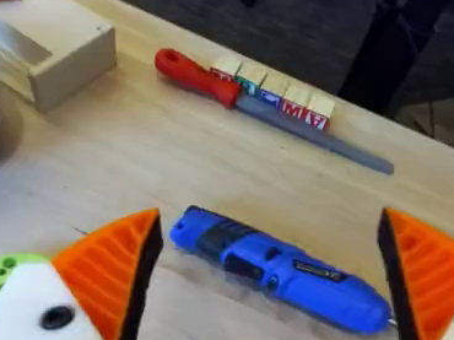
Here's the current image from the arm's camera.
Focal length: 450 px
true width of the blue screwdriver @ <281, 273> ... 47 millimetres
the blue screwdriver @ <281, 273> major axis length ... 202 millimetres
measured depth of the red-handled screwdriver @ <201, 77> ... 515 millimetres
